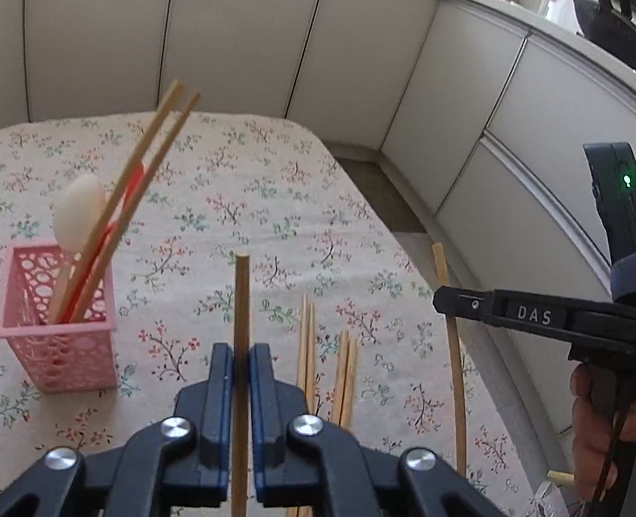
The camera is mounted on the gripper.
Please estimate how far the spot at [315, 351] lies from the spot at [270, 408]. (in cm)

About 27.1 centimeters.

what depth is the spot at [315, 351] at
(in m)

About 0.340 meters.

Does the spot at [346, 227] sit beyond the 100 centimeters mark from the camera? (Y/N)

N.

